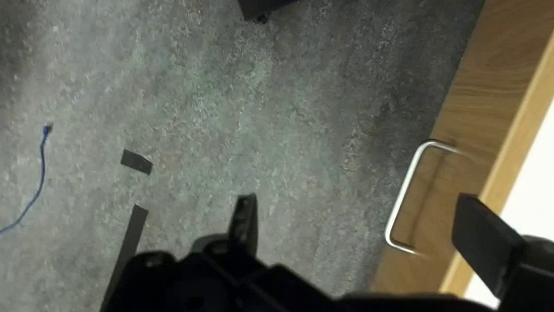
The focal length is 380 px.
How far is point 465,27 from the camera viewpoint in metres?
1.025

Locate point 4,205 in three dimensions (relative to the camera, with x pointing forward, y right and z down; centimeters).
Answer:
(125.5, -90.0, 16.3)

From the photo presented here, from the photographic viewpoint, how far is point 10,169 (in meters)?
1.231

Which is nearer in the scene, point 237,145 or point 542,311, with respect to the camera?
point 542,311

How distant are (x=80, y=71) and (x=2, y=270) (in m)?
0.752

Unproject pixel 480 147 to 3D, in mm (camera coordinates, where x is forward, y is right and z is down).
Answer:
(293, 159, -6)

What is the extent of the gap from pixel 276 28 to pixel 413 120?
1.555 feet

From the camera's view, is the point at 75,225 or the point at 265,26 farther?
the point at 75,225

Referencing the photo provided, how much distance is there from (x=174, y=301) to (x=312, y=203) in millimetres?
1047

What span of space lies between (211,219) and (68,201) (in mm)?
476

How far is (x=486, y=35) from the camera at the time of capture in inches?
14.18

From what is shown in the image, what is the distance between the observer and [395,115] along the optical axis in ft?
3.535

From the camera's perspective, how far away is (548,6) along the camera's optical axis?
0.878ft

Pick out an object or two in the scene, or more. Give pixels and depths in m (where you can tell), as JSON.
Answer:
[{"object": "mottled grey floor", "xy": [260, 105], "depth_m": 1.116}, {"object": "horizontal silver bar handle", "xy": [404, 189]}]

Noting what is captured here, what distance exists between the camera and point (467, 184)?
29.3cm

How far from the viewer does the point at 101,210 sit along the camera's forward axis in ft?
4.018

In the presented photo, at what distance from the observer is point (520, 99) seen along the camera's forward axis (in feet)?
0.854
